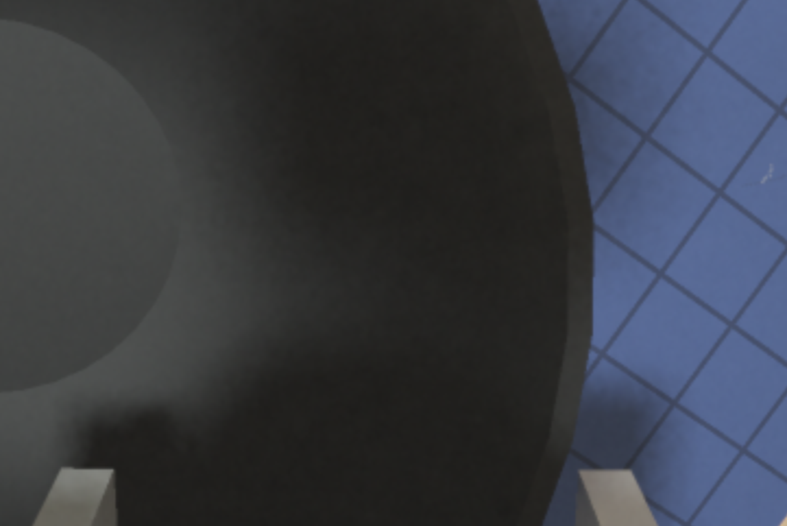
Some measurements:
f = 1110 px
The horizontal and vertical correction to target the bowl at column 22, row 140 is 5.0 cm to the left and 4.3 cm up.
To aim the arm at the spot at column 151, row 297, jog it 3.1 cm to the left and 1.7 cm up.
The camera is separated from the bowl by 17.0 cm.
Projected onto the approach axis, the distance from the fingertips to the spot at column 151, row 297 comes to 3.8 cm.
